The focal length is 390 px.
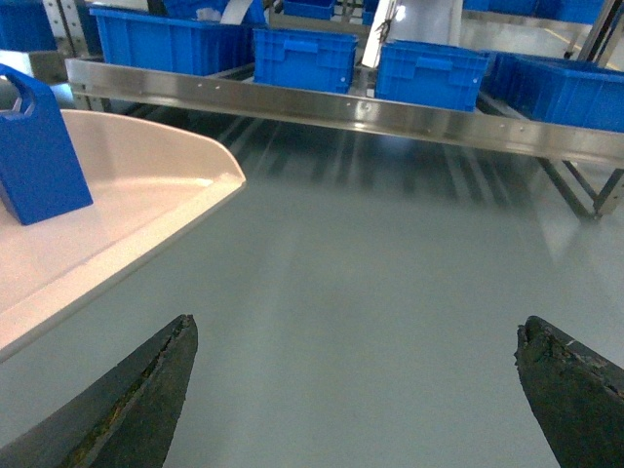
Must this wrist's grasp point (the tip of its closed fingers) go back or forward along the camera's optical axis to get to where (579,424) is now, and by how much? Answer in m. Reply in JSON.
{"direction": "back", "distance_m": 0.025}

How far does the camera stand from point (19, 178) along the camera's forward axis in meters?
0.241

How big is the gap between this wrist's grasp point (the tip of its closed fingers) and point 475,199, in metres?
1.534

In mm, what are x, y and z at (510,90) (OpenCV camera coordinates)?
(757, -603, 1520)

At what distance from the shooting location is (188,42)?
115.7cm

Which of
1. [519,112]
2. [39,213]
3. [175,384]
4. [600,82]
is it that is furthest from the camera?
[519,112]

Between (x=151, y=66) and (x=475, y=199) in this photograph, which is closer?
(x=151, y=66)

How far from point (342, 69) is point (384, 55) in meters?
0.147

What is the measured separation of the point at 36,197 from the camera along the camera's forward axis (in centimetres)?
25.1

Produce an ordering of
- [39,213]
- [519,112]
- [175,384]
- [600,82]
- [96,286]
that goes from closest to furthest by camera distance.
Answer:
[175,384], [96,286], [39,213], [600,82], [519,112]

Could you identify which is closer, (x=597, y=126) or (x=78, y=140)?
(x=78, y=140)

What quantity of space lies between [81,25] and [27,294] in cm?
143.8

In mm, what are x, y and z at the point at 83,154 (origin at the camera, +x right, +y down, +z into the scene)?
(-174, -66, 289)

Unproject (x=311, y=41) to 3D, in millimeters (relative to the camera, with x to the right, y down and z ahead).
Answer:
(-18, -616, 1182)

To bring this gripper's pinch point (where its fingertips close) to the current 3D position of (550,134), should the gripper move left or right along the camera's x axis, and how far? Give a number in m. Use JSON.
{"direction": "right", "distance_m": 0.698}

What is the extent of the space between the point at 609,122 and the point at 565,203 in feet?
1.476

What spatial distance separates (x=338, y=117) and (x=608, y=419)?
122.6 centimetres

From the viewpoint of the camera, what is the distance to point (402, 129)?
1.213 m

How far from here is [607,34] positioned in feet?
5.362

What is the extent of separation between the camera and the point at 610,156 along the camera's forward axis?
1.188 metres

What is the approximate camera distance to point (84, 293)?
0.605ft

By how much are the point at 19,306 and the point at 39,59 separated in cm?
145.3

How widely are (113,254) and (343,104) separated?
1.098 m

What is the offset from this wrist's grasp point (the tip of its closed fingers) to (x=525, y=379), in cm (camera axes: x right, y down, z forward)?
(4.8, 1.5, 0.6)

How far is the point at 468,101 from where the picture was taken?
121.7 cm

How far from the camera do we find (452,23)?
2082mm

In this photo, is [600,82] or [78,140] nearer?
[78,140]
